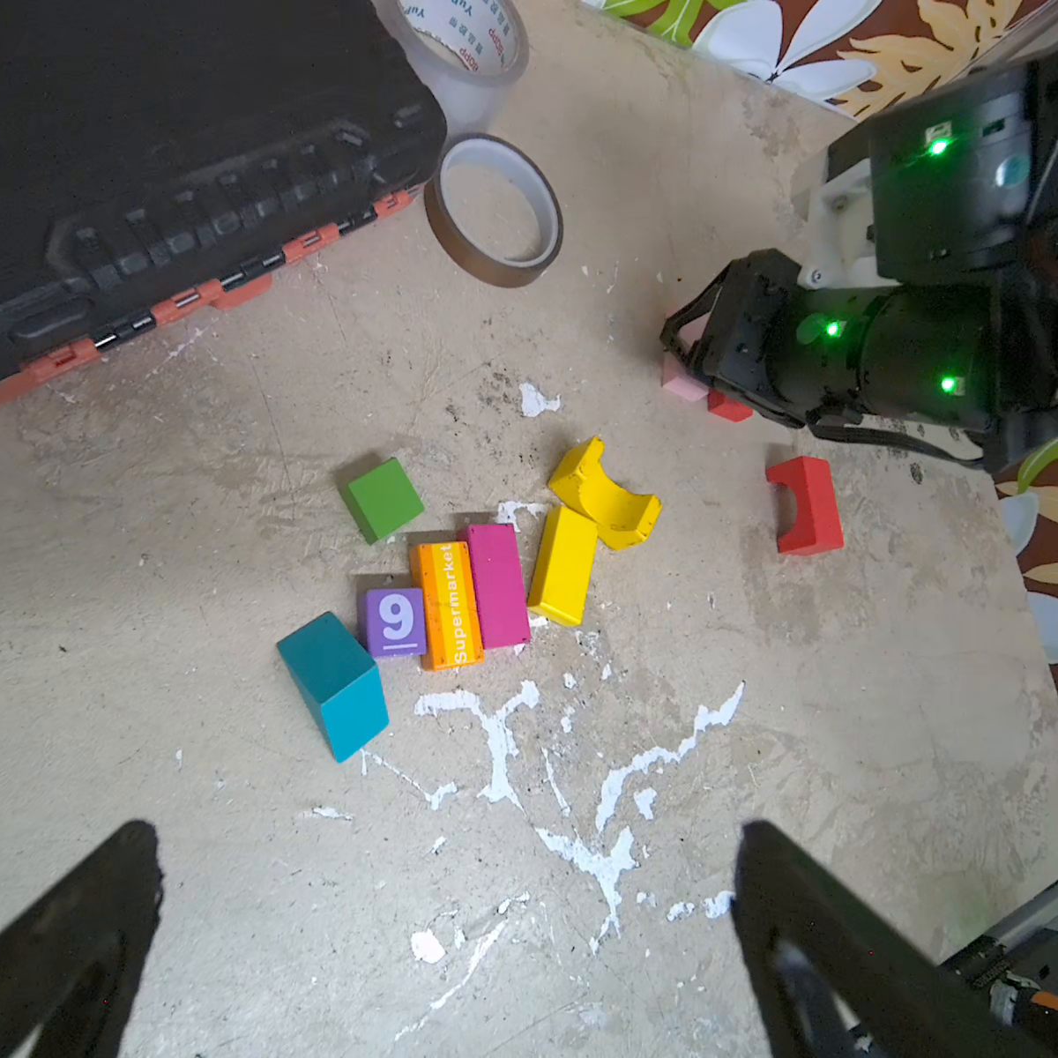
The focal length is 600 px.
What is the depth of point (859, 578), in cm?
46.7
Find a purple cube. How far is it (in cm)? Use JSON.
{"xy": [395, 626], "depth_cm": 28.0}
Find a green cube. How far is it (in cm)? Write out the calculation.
Position in the image: (383, 501)
Edges: (353, 518), (411, 485)
Apparent size = √((411 − 353)² + (518 − 485)²) = 67 px
Physical size ≈ 3.3 cm
Distance from the camera = focal length × physical size / apparent size = 600 × 3.3 / 67 = 29.6 cm
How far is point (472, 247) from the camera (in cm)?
35.4
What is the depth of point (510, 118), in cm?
41.4
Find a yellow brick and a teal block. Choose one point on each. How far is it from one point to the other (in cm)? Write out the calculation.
Yellow brick: pixel (571, 534), depth ≈ 33.8 cm
Teal block: pixel (331, 666), depth ≈ 25.9 cm
Difference across the image ≈ 13.1 cm
Depth difference = 33.8 − 25.9 = 7.9 cm
Distance = √(difference across the image² + depth difference²) = √(13.1² + 7.9²) = 15.3 cm
